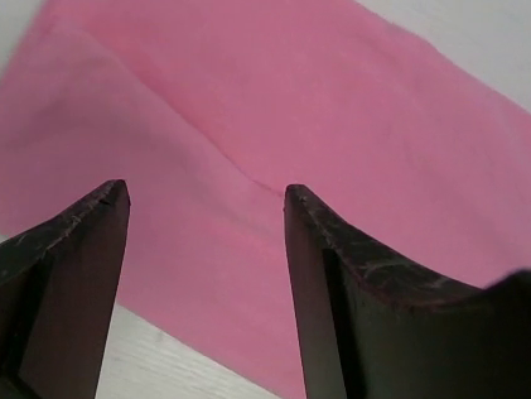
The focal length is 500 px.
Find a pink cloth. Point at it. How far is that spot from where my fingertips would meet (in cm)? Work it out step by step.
Where the fingertips would meet: pixel (203, 194), depth ≈ 14.9 cm
Pink cloth: pixel (189, 67), depth ≈ 27.7 cm
Ahead = object depth - fingertip depth = 27.7 - 14.9 = 12.8 cm
Right of the fingertips ≈ -1.2 cm
Down from the fingertips ≈ -5.6 cm
Total distance = sqrt(ahead^2 + right^2 + down^2) = sqrt(12.8^2 + (-1.2)^2 + (-5.6)^2) = 14.0 cm
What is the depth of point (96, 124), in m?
0.27
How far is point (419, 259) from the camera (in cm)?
29.5
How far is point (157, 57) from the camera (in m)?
0.28
